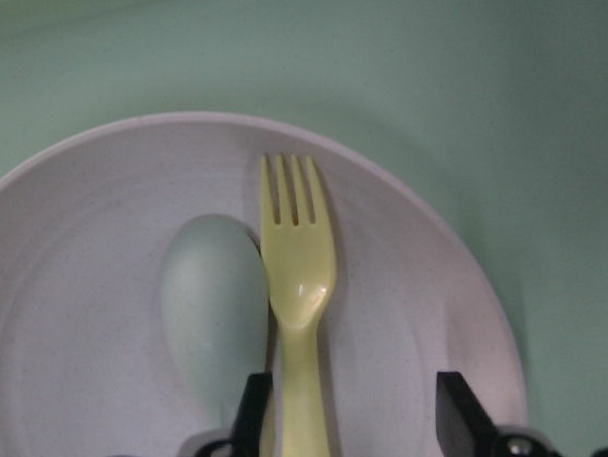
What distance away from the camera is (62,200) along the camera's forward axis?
0.534 feet

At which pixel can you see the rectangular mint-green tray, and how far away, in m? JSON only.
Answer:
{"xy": [509, 120], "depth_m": 0.170}

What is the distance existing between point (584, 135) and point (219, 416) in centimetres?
15.7

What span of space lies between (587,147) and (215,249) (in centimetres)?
13.1

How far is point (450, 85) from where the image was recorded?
170 mm

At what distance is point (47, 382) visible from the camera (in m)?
0.180

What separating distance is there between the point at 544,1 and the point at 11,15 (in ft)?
0.593

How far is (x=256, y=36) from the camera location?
171mm

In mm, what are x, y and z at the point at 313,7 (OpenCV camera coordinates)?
(3, -75, 169)

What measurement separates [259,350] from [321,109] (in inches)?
3.35

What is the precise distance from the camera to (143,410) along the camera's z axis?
18.2 centimetres

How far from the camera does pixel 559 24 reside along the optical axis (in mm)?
166

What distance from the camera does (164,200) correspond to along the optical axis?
0.169 meters

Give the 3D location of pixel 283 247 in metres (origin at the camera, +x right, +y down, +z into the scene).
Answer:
(-0.007, 0.006, 0.165)

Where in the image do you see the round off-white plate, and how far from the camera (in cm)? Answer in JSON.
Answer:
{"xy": [75, 317], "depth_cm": 17.7}

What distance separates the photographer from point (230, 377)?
0.168m

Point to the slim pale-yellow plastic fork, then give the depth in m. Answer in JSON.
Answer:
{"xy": [299, 283], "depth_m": 0.166}
